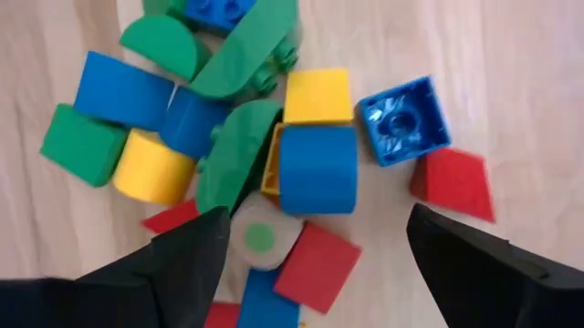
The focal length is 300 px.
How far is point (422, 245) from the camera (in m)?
0.096
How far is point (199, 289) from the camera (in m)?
0.079
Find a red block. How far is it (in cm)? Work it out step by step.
Pixel: (318, 267)
Opposite edges: (298, 302), (335, 234)
Size in the image = √((335 - 298)² + (302 - 234)²) = 77 px
True size ≈ 3.8 cm
Depth = focal length · true size / size in the image = 300 · 3.8 / 77 = 14.8 cm
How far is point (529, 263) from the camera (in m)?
0.065
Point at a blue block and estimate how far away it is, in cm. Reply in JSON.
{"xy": [317, 170], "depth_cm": 11.6}
